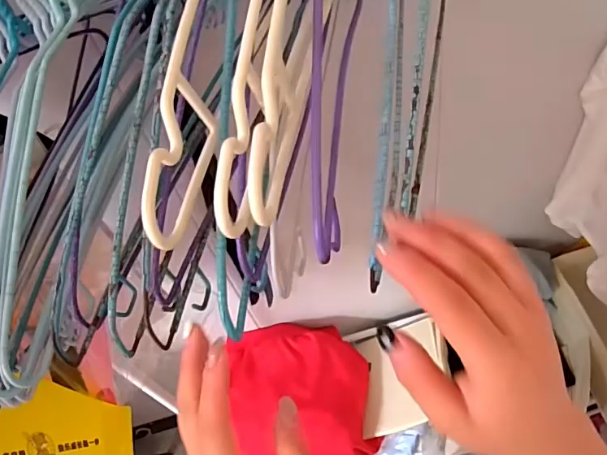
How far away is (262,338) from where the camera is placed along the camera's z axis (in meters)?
1.034

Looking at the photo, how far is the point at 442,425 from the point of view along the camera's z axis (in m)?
0.202

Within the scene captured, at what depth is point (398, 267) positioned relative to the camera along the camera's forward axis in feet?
0.651

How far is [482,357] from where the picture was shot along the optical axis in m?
0.186

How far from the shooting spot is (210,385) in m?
0.227

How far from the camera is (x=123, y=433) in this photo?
44.8cm

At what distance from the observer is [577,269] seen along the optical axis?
3.401ft

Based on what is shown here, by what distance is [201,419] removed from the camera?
0.229 m
